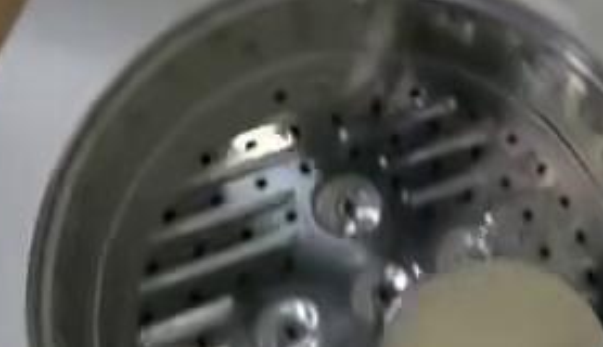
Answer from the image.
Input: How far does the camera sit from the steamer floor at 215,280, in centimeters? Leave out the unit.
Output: 37.8
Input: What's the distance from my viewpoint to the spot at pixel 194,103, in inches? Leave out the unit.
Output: 15.8
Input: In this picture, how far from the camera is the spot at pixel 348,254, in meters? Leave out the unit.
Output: 0.383
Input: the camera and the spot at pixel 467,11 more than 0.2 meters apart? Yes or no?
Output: yes
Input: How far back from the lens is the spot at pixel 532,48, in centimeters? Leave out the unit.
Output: 36.3
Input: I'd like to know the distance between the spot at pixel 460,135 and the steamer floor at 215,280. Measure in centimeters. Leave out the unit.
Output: 15.4
